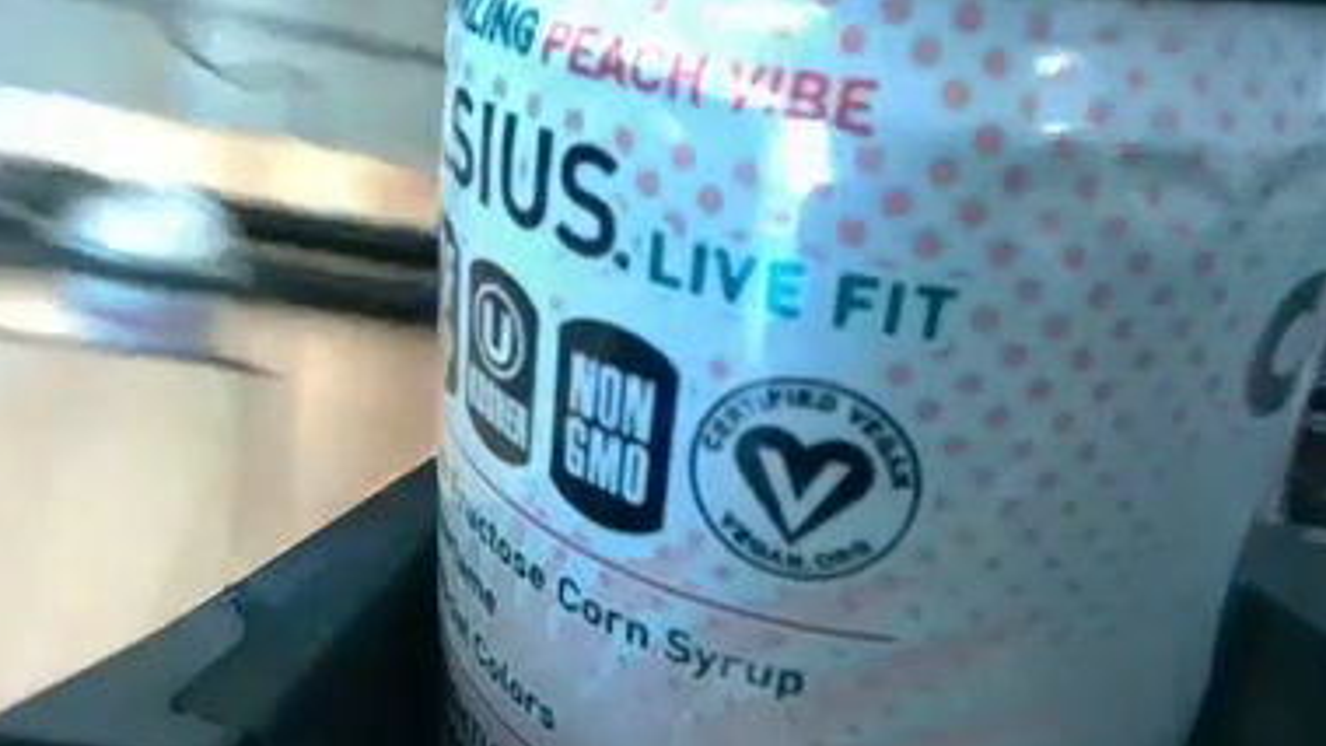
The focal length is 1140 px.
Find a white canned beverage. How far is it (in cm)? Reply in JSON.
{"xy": [914, 138], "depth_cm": 5.4}
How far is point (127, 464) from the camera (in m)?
0.334
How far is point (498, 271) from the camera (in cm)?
6.7
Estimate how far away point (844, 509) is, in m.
0.061
